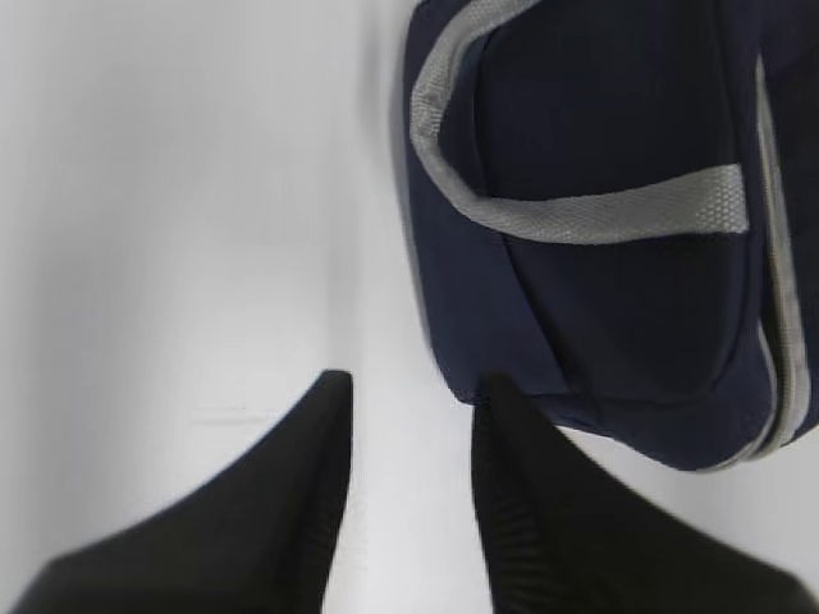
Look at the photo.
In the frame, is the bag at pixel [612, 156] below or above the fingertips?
Above.

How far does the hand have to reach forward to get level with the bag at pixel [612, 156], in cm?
12.4

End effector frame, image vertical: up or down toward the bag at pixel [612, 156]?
up

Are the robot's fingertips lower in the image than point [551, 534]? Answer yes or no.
No.

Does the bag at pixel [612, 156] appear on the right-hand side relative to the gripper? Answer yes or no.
Yes.

